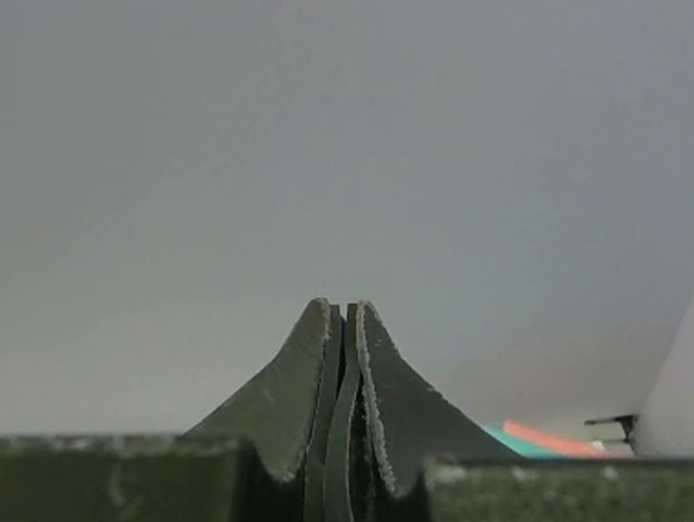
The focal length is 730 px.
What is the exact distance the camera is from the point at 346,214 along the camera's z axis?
2.059 ft

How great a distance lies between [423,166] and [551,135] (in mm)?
109

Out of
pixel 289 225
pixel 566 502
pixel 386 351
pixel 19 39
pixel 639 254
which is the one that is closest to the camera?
pixel 566 502

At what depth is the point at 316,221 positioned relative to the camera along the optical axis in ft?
2.066

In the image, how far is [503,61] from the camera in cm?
54.4

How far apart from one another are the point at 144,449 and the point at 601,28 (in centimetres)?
56.6

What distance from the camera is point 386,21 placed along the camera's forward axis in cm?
51.5

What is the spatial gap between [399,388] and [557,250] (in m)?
0.609

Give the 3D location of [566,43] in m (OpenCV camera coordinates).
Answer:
(0.166, -0.164, 0.537)

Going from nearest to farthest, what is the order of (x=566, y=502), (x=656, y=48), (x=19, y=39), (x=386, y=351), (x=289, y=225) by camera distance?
(x=566, y=502) → (x=386, y=351) → (x=19, y=39) → (x=656, y=48) → (x=289, y=225)

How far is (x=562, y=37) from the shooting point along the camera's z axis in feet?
1.753

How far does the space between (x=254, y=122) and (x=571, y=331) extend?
1.318 feet

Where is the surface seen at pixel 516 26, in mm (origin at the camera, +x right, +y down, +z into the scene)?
(126, -173, 526)

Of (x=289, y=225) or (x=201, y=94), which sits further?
(x=289, y=225)

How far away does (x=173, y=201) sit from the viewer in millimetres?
604

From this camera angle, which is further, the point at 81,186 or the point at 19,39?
the point at 81,186

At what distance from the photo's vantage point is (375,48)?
52.8cm

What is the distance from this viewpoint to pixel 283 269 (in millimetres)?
662

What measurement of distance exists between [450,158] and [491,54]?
9.6cm

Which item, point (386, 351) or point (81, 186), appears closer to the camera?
point (386, 351)

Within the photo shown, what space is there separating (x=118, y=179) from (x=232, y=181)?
92 millimetres

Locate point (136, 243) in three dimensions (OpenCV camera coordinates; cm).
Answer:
(-18.3, -1.5, 62.9)

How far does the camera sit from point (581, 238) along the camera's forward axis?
2.188ft
